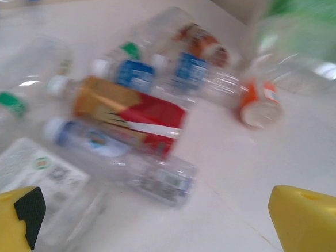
[INFO] sensor-to-red-labelled bottle near <141, 114> distance (centimetres): 26.7
[INFO] fingertip proximity the orange-labelled bottle near <258, 99> or the blue-labelled bottle near <112, 149>: blue-labelled bottle
[INFO] side offset from the fingertips to the red-labelled bottle near <141, 114> (centimetres): 1.6 to the left
